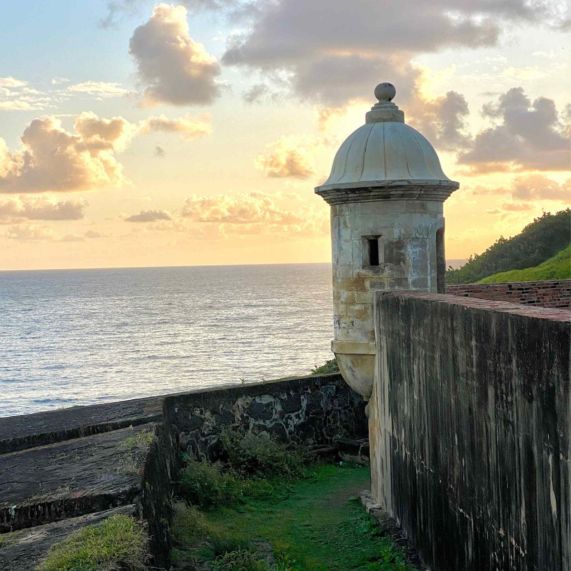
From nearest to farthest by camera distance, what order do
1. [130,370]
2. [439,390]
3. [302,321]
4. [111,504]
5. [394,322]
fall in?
[111,504] → [439,390] → [394,322] → [130,370] → [302,321]

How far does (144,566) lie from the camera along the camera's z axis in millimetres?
5246

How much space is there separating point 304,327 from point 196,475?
193 feet

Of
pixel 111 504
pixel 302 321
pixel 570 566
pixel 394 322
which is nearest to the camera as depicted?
pixel 570 566

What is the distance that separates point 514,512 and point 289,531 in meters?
5.03

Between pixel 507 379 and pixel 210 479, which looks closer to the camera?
pixel 507 379

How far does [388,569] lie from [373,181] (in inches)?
218

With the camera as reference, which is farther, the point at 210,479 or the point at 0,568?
the point at 210,479

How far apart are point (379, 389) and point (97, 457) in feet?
15.0

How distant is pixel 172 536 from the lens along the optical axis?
841cm

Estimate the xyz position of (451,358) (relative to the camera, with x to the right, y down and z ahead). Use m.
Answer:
(1.78, 0.78, 7.21)

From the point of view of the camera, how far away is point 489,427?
630 cm

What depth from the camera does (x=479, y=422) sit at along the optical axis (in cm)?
654

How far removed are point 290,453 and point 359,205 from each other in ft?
16.8

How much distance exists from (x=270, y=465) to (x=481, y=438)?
255 inches

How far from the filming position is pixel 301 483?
12.1m

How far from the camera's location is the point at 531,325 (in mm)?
5418

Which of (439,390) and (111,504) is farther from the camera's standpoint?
(439,390)

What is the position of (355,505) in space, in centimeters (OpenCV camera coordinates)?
(116, 365, 1117)

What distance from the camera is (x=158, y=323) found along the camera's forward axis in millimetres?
79438

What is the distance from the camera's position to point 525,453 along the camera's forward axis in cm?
561

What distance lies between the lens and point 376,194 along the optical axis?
10.5 meters

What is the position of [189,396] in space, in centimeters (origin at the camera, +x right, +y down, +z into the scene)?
(-175, 201, 1221)
